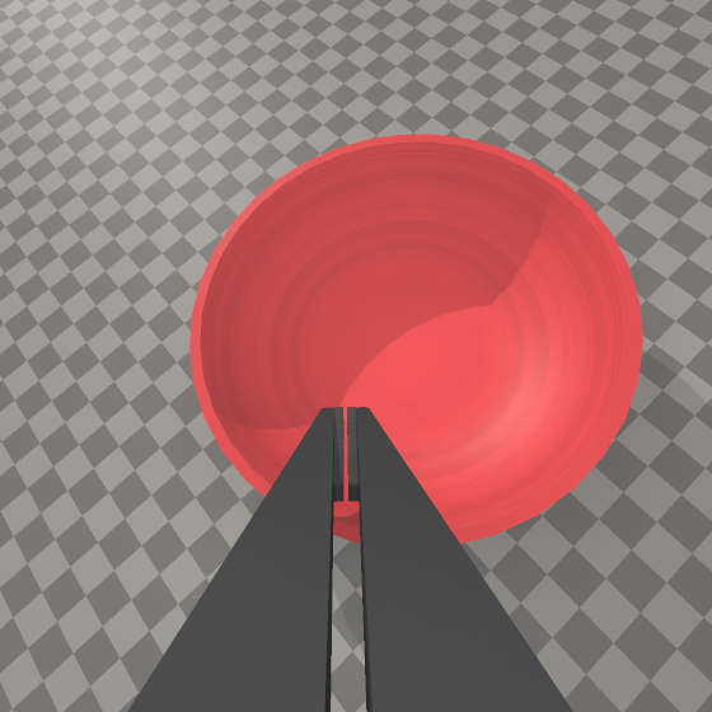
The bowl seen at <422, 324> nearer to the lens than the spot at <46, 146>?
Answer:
Yes.
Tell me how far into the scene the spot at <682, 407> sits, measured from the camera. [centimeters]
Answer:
Around 12.9 cm.
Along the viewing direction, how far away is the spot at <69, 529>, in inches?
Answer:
Looks like 5.5 in.
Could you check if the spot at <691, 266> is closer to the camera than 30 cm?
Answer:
Yes.
